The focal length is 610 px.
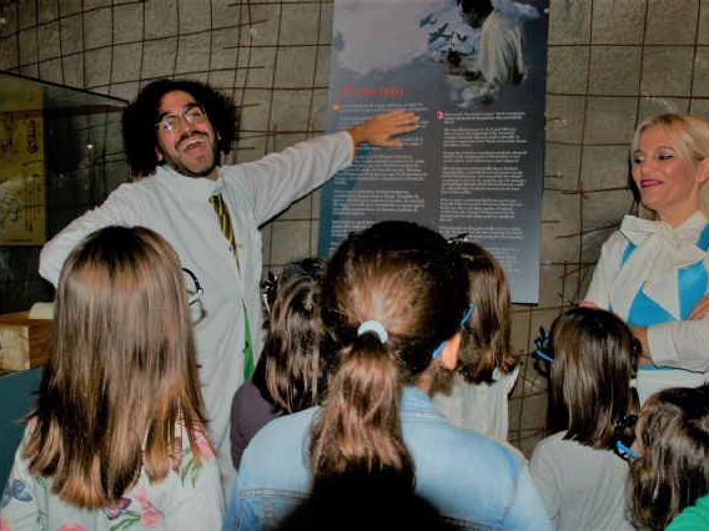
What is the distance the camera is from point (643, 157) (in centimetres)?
207

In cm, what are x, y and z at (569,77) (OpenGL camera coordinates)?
(85, 74, -242)

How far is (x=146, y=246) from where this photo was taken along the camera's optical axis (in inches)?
53.7

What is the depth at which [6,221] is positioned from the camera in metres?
2.57

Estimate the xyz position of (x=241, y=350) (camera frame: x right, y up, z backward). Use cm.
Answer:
(-42, -32, -229)

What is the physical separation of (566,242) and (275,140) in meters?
1.33

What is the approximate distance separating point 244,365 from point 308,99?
1208 mm

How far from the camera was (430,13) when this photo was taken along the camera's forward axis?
2512 mm

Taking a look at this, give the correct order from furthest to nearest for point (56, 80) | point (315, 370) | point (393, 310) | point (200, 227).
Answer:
point (56, 80) → point (200, 227) → point (315, 370) → point (393, 310)

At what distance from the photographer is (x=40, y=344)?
7.88ft

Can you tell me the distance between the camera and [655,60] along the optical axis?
2348 millimetres

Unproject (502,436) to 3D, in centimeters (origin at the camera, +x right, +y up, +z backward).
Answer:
(48, -56, -200)

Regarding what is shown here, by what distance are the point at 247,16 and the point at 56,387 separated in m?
2.00

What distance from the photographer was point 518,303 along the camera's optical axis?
2.45 meters

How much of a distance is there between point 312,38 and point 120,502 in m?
2.09

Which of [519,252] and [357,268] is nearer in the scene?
[357,268]

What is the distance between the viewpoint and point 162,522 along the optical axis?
130 centimetres

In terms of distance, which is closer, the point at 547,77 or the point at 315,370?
the point at 315,370

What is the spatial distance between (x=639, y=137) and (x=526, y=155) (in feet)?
1.40

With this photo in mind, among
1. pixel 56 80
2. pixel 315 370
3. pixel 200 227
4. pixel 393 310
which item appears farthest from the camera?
pixel 56 80

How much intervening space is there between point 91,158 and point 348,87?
1.33m

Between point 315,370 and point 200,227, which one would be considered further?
point 200,227

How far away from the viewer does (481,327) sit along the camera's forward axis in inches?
73.7
